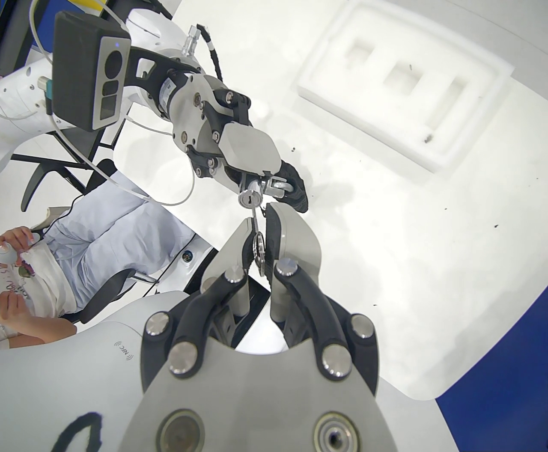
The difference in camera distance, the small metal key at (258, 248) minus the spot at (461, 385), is -24.6 cm.
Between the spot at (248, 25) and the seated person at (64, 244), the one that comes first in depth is the spot at (248, 25).
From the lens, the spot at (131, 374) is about 29.6 cm away.
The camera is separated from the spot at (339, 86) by 36.5 cm.
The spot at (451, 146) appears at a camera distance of 31.9 cm.
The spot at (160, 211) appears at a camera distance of 64.9 cm.
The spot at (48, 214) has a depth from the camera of 78.0 cm.
